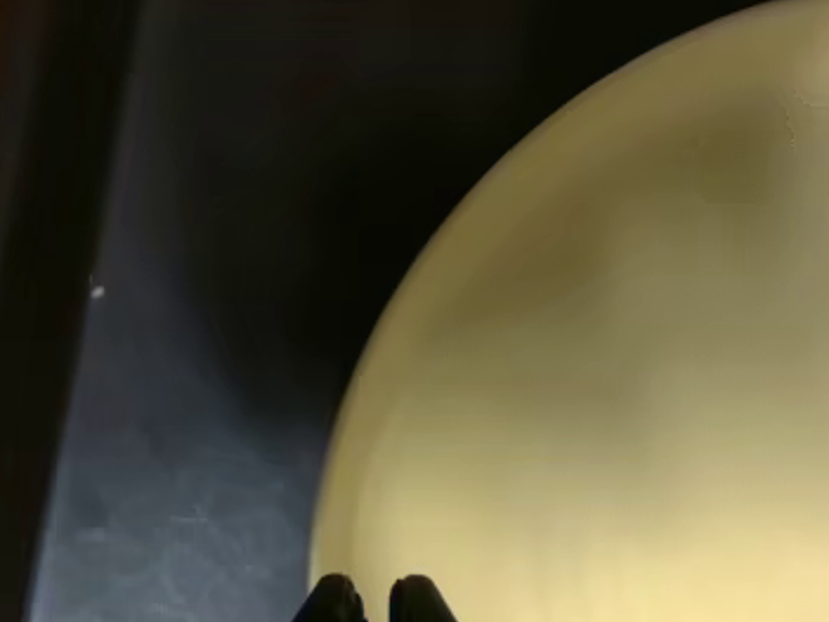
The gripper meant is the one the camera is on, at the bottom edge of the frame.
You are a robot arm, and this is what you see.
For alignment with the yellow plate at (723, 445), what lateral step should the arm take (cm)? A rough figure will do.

From here, 6 centimetres to the right.

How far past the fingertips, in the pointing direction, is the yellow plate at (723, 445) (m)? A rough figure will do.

The yellow plate at (723, 445): 0.04 metres.

